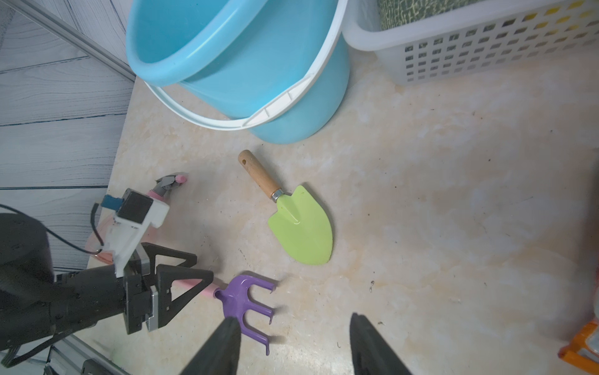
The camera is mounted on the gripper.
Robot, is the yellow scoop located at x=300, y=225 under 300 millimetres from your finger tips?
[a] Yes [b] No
a
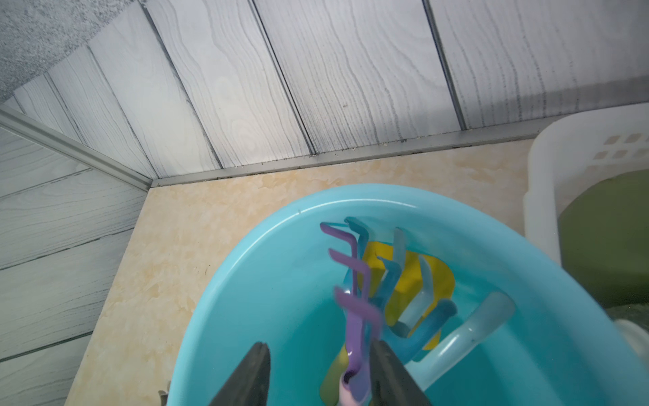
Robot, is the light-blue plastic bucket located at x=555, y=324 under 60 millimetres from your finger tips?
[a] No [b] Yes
a
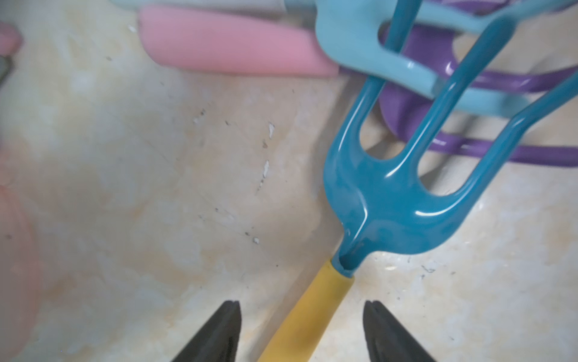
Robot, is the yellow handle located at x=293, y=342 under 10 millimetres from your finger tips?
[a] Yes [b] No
b
